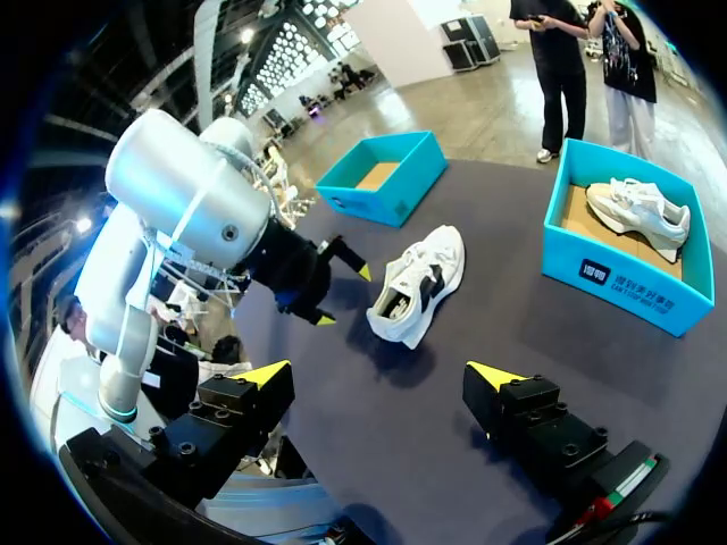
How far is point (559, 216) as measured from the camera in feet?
1.215

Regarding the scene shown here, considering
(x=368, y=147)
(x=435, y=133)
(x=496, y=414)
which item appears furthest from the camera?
(x=435, y=133)

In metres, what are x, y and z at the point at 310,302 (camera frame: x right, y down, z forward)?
(-0.072, 0.025, 0.243)

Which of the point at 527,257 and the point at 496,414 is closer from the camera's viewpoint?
the point at 496,414

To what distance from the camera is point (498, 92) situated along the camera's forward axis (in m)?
2.435

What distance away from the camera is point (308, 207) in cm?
307.0

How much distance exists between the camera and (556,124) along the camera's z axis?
112.5 centimetres

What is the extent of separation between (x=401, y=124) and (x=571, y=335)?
12.244 ft

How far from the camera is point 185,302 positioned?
125.89 inches

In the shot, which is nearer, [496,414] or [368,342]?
[496,414]

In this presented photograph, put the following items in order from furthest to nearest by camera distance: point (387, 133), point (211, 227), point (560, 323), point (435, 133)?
1. point (387, 133)
2. point (435, 133)
3. point (560, 323)
4. point (211, 227)

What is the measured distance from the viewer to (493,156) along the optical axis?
178.5 cm

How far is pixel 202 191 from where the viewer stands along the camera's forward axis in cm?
15.5

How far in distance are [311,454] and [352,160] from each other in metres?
0.996

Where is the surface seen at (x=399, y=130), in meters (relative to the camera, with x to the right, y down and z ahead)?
(0.290, -2.192, 3.016)

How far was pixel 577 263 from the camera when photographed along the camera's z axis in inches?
11.65

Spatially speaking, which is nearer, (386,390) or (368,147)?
(386,390)

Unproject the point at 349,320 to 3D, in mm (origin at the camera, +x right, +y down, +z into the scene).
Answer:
(-76, 105, 594)

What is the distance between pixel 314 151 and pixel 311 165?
765 mm

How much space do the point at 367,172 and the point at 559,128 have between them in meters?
1.573

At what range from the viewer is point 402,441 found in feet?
1.223

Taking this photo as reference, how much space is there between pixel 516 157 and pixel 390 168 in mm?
1519

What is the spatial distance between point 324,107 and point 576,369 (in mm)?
8074
